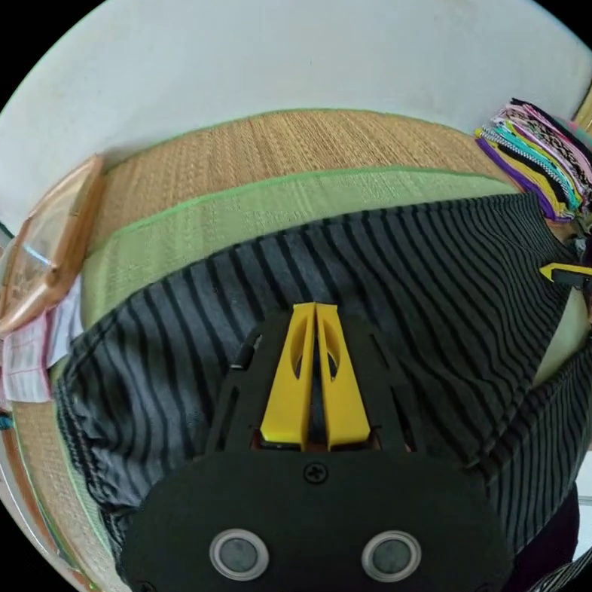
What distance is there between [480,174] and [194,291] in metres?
0.670

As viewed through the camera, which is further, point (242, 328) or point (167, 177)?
point (167, 177)

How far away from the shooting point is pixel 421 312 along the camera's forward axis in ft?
0.686

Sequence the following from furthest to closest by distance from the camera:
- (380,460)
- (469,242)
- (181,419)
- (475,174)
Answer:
(475,174)
(469,242)
(181,419)
(380,460)

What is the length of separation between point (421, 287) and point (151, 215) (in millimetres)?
397

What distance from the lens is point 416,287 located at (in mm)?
221

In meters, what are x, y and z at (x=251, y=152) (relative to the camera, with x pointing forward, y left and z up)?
(0.334, 0.084, 0.258)

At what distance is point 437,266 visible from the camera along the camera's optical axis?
23.4 cm

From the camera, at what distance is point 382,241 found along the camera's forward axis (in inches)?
9.55

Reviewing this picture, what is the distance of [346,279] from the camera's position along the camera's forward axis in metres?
0.221

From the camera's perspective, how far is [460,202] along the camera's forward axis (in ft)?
0.944

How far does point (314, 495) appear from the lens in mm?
38

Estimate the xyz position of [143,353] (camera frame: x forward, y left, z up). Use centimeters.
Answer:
(18.9, 16.4, -5.7)

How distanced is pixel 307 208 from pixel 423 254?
0.543 ft

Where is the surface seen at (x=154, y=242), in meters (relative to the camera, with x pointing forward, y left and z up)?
(0.262, 0.201, 0.079)

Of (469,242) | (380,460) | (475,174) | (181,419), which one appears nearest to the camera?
(380,460)

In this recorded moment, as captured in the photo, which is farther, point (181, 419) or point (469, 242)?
point (469, 242)

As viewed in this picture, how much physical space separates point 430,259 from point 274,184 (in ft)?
0.800

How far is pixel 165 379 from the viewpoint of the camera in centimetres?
18.0

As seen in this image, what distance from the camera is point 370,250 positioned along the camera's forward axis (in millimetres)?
237

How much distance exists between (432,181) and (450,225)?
0.128 metres

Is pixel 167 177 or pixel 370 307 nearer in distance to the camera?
pixel 370 307

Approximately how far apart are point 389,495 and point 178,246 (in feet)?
1.013
